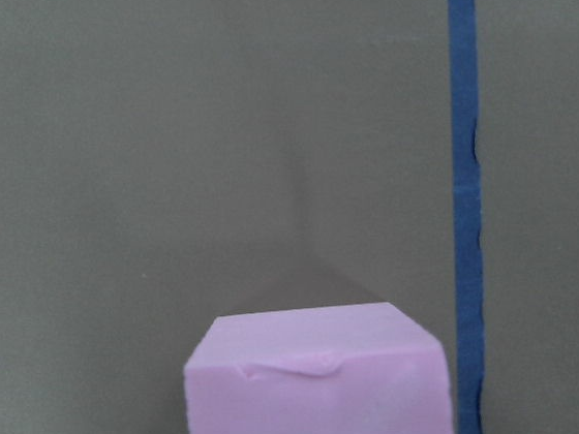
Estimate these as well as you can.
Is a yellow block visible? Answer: no
Could you tell me how far apart the point at [24, 291] and the pale pink-lilac block seen at [315, 395] really are? Use a full sentence. Answer: From the point at [24, 291] to the pale pink-lilac block seen at [315, 395] it is 0.123 m.
